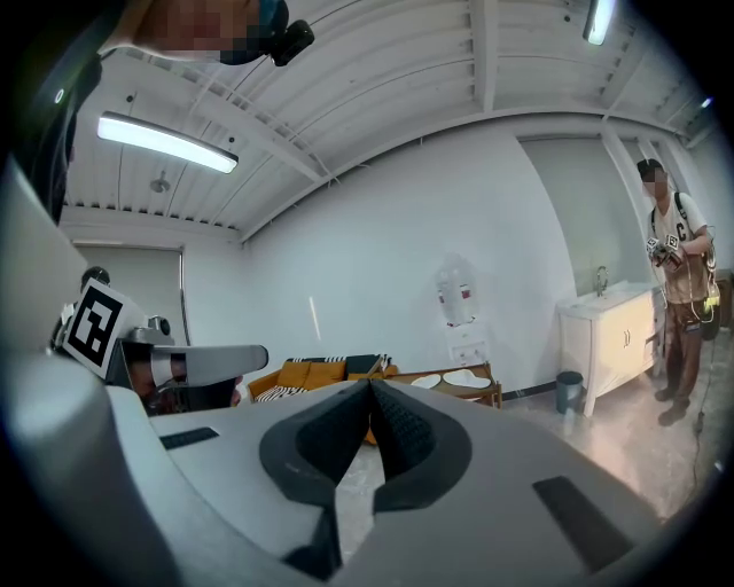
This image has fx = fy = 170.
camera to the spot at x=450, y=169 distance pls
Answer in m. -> 1.38 metres
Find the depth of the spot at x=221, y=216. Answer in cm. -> 206 centimetres
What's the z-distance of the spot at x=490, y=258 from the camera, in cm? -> 129 centimetres
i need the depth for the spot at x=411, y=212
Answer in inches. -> 62 inches
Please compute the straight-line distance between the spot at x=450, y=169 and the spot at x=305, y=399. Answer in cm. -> 201 centimetres
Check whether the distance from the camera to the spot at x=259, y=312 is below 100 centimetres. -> nope
